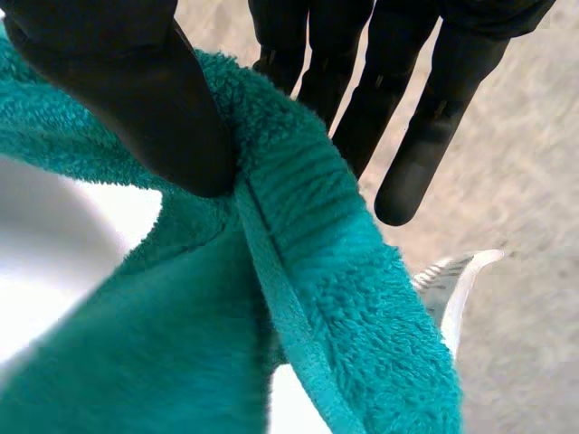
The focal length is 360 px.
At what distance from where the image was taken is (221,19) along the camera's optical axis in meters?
0.615

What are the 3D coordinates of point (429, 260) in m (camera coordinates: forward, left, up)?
(0.605, -0.243, -0.080)

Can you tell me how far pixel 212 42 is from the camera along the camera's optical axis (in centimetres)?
63.2

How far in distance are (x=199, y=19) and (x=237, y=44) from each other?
87 mm

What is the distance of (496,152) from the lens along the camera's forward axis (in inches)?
20.88

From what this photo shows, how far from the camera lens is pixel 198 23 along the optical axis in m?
0.630

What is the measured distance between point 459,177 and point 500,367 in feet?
1.129

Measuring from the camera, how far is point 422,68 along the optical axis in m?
0.532

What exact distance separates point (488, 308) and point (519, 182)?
217 millimetres

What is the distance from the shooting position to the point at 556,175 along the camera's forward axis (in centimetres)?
51.2

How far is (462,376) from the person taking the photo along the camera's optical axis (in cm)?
64.1

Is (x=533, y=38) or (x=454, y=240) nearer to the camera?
(x=533, y=38)

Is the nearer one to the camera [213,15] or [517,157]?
[517,157]

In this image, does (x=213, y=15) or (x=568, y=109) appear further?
(x=213, y=15)

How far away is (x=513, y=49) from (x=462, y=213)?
244 millimetres

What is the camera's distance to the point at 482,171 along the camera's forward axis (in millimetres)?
543

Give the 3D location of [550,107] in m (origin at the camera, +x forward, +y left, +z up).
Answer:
(0.494, -0.370, 0.150)

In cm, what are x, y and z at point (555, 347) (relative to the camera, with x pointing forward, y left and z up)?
(57.5, -43.8, -21.8)

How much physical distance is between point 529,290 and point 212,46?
0.675m

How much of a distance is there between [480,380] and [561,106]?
470 millimetres

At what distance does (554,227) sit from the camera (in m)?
0.531
